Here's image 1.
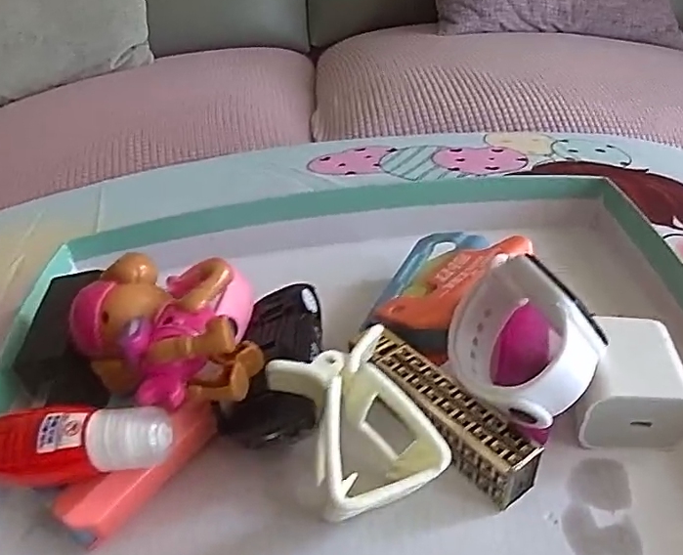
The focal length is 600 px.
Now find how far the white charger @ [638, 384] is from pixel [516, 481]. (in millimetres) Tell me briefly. Best guess: 54 mm.
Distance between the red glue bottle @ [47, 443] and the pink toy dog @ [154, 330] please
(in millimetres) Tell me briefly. Around 50 mm, point to point.
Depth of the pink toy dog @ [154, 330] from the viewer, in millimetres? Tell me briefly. Estimated at 188 mm.
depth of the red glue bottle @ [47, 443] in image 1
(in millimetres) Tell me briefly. That's 168 mm.
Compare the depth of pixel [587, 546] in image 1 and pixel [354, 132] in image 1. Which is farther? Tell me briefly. Pixel [354, 132] in image 1 is deeper.
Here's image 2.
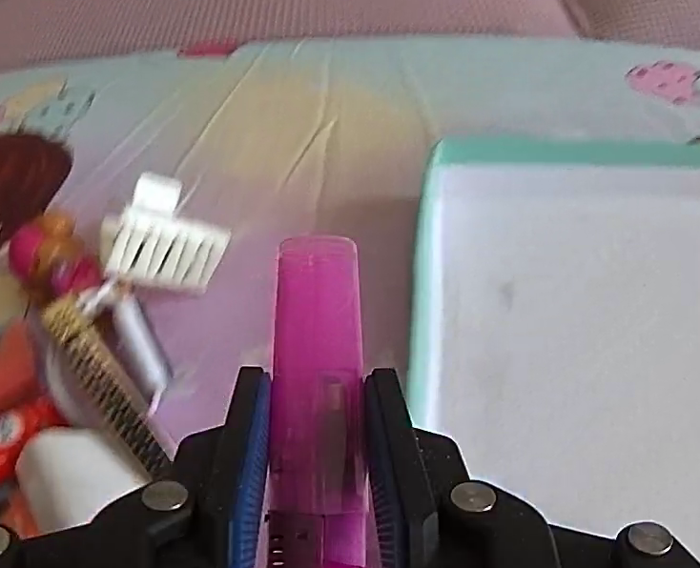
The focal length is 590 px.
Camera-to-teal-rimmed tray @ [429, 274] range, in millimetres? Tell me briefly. About 224 mm from the camera.
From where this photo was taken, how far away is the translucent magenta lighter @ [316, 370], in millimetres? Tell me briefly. About 126 mm.
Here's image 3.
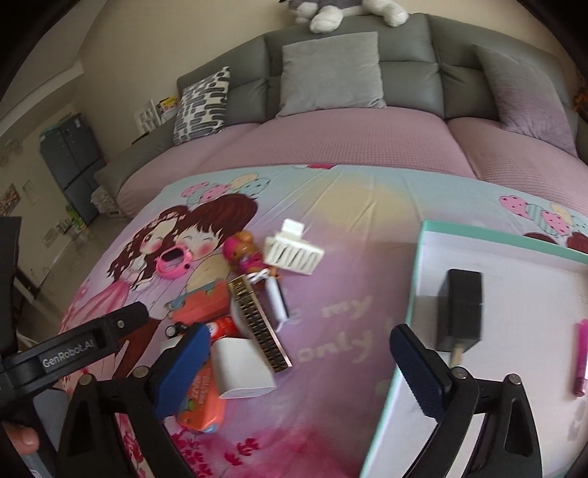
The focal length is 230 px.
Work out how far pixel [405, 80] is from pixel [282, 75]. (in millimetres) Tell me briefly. It's about 480 mm.
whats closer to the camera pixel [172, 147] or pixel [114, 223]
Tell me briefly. Pixel [172, 147] is closest.
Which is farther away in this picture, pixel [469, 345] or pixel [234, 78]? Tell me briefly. Pixel [234, 78] is the more distant one.
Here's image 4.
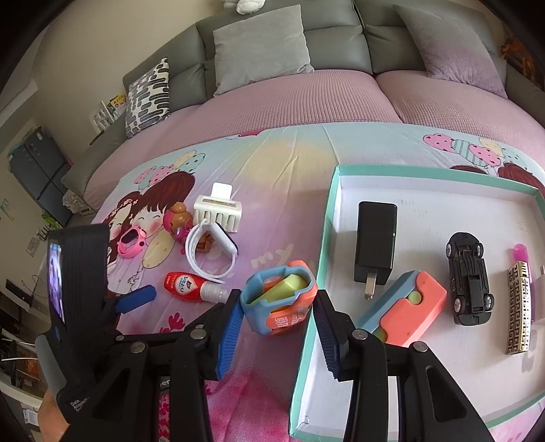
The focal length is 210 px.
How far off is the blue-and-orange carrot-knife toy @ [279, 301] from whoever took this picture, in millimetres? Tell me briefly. About 100 mm.
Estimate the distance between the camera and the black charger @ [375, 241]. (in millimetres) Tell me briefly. Depth: 130 mm.
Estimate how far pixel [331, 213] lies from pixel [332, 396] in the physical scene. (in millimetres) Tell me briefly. Just about 148 mm.
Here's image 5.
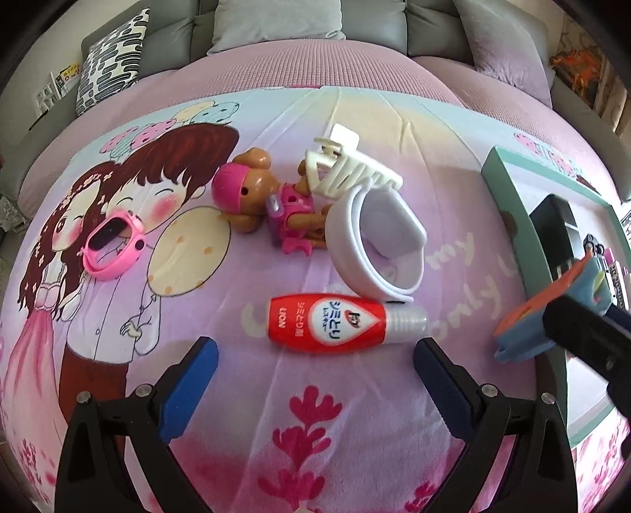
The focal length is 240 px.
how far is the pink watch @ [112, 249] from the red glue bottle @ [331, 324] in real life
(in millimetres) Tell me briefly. Estimated: 177 mm.
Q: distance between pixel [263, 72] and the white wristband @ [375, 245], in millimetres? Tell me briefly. ~380 mm
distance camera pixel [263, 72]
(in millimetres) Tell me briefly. Roughly 299 mm.
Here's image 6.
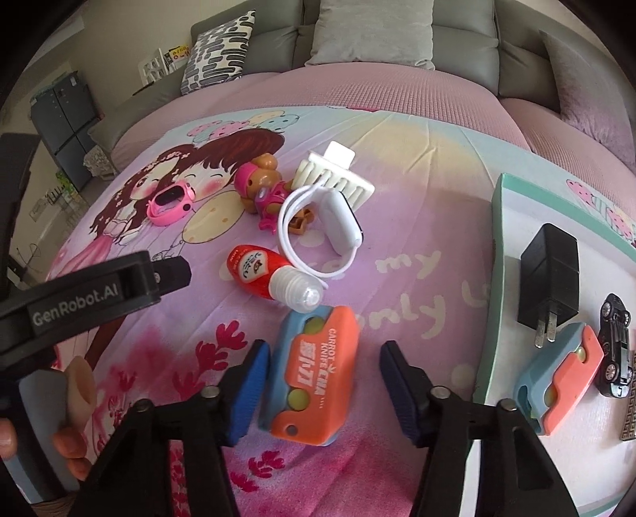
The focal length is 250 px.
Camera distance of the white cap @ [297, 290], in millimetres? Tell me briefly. The depth is 114 mm.
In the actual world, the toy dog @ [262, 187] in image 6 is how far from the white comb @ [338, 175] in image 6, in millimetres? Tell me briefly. Roughly 61 mm in a straight line.
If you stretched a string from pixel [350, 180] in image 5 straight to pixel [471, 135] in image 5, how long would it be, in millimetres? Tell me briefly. Somewhere around 204 mm.
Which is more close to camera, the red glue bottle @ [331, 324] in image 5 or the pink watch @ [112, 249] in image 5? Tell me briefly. The red glue bottle is nearer.
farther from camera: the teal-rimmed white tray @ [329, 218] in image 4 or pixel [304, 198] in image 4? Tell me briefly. pixel [304, 198] in image 4
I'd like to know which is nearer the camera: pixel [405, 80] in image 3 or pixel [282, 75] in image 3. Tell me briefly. The nearer one is pixel [405, 80] in image 3.
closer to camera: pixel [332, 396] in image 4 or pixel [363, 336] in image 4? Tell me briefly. Pixel [363, 336] in image 4 is nearer the lens.
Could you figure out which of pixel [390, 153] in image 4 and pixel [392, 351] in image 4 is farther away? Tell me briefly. Pixel [390, 153] in image 4 is further.
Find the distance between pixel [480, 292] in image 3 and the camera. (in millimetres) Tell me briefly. Looks like 119 mm.
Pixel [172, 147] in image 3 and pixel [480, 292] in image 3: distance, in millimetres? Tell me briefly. Close to 1535 mm.
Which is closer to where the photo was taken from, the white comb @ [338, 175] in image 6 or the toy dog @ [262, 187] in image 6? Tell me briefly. The closer one is the white comb.
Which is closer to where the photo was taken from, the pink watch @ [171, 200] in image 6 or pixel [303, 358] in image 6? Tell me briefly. It looks like pixel [303, 358] in image 6 is nearer.
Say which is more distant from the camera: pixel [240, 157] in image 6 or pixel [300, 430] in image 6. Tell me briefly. Pixel [240, 157] in image 6 is more distant.
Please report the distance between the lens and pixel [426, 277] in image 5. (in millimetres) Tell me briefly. That's 128 mm.
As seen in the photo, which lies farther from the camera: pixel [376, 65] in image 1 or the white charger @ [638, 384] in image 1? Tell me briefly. Pixel [376, 65] in image 1 is the farther one.
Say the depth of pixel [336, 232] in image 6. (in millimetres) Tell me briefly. The depth is 151 mm.
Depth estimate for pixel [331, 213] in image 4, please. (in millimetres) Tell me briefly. Looks like 176 mm.
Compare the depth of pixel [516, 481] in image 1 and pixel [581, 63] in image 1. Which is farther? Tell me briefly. Pixel [581, 63] in image 1 is further.
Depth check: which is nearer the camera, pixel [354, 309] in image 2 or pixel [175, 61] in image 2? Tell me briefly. It looks like pixel [354, 309] in image 2 is nearer.
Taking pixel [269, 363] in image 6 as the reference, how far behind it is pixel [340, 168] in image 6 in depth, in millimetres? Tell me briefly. 33 mm.
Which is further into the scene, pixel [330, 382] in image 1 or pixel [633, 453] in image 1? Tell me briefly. Pixel [633, 453] in image 1 is the farther one.
